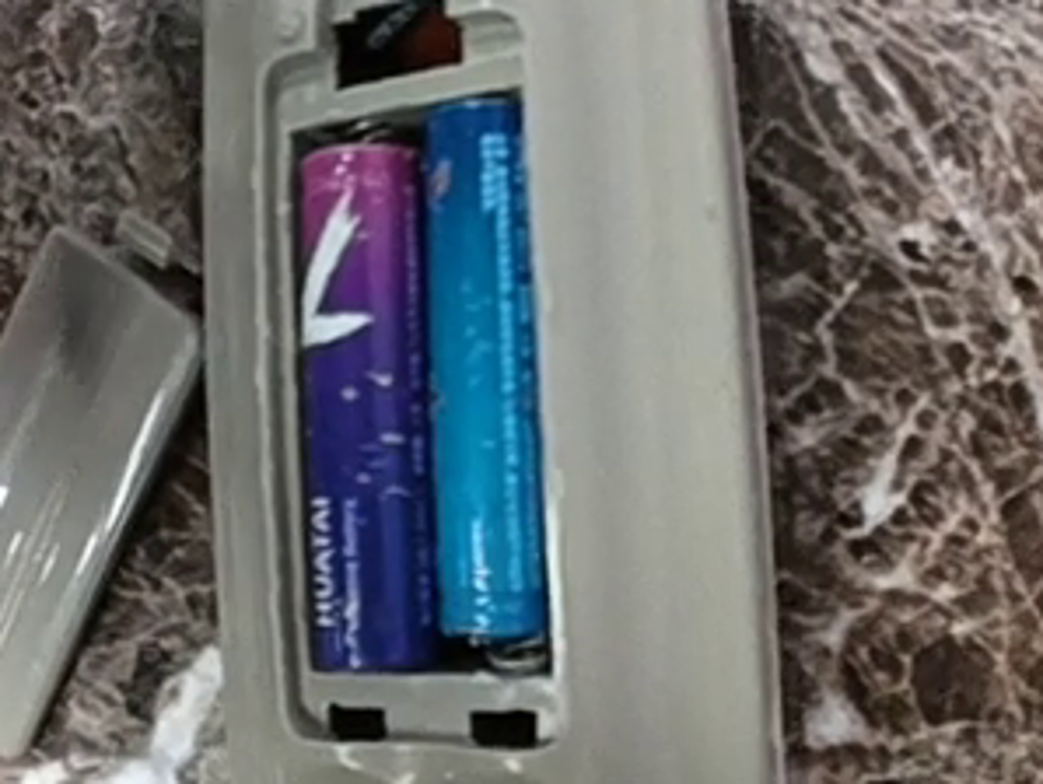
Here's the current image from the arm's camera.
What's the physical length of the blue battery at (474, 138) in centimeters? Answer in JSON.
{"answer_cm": 4.4}

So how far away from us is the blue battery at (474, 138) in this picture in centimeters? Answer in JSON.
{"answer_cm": 9.3}

